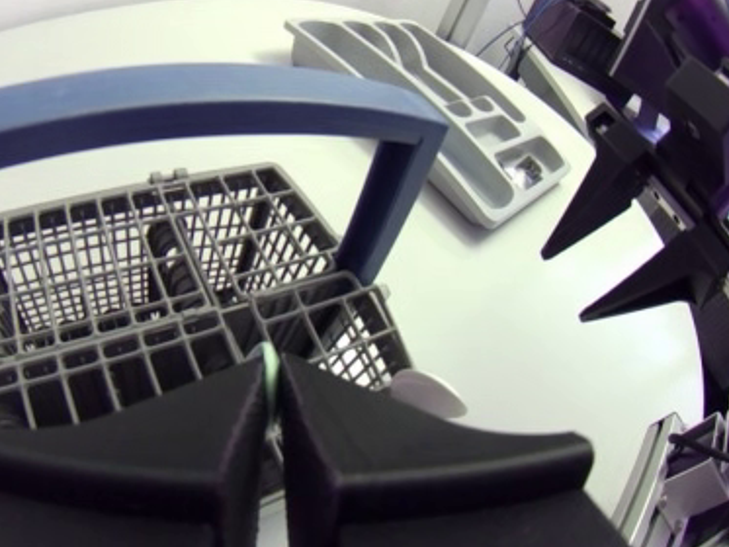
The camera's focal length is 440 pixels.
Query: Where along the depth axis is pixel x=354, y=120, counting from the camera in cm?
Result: 9.9 centimeters
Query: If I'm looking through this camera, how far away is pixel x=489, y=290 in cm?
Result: 41.1 centimeters
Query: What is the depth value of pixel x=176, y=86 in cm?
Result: 7.1 centimeters
